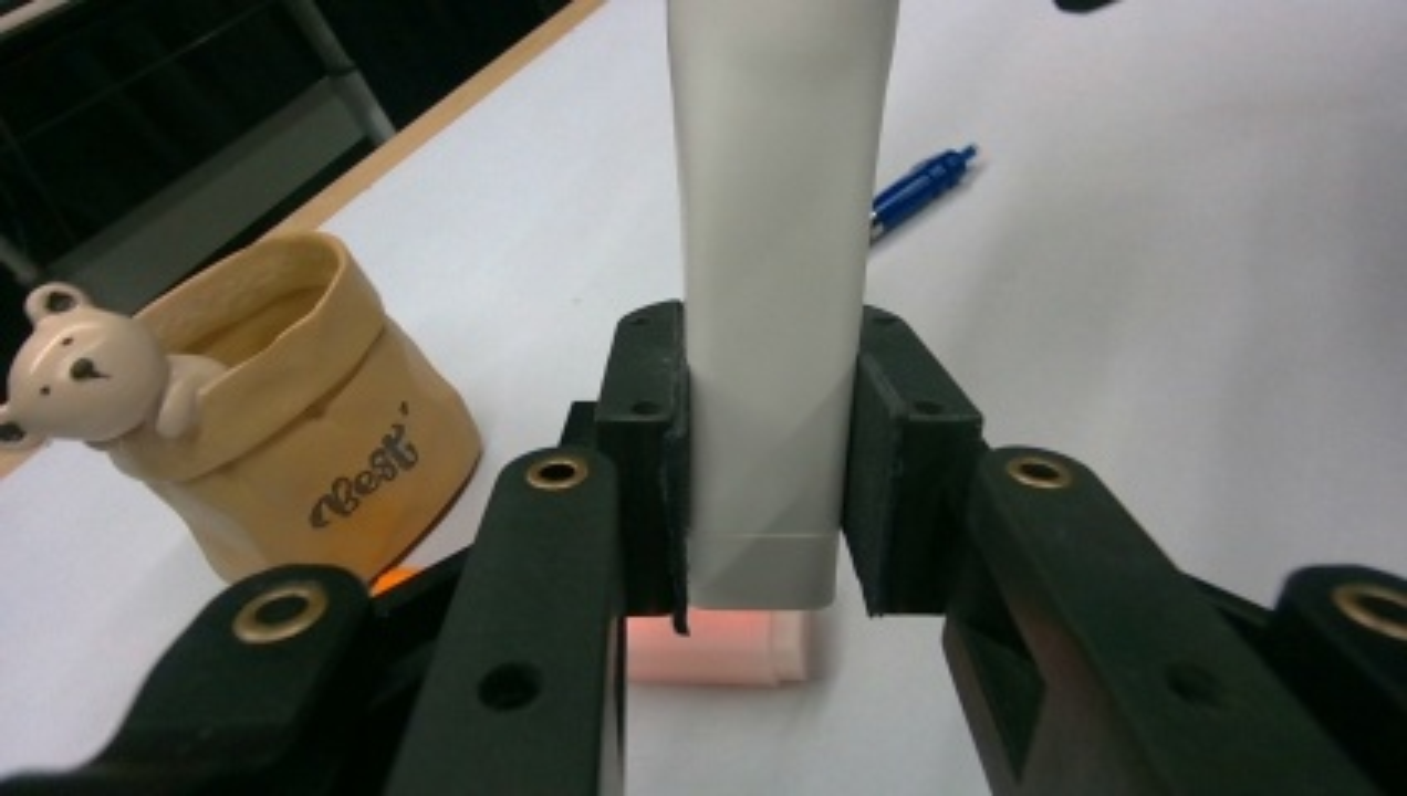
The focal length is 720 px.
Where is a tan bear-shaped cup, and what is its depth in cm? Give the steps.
Location: (260, 399)
Edges: (124, 315), (446, 508)
Size in the image = sqrt((446 - 124)**2 + (508 - 315)**2) = 375 px
Actual size ~ 9.4 cm
Distance from the camera = focal length * actual size / size in the image = 720 * 9.4 / 375 = 18.0 cm
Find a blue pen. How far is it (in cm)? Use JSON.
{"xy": [934, 174], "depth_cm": 25.8}
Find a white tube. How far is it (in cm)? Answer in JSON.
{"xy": [778, 61], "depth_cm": 7.4}
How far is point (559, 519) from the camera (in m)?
0.069
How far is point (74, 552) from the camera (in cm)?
26.9
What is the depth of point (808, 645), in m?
0.162
